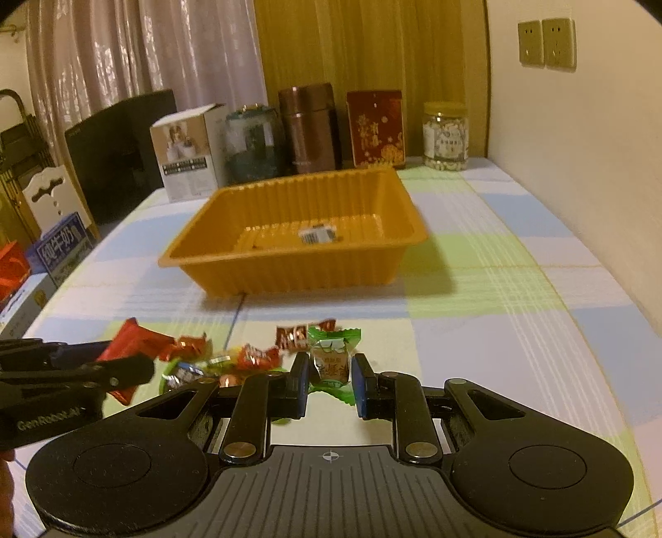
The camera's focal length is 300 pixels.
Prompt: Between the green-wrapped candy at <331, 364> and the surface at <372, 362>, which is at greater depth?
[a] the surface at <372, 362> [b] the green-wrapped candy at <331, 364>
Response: a

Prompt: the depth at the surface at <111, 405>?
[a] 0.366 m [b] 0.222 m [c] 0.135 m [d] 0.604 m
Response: b

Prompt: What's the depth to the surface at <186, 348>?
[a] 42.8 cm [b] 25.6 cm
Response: b

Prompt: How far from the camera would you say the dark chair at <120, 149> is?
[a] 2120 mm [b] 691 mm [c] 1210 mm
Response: b

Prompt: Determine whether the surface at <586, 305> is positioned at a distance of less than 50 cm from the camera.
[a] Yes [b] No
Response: a

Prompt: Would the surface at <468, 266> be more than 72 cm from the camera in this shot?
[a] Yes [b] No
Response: b

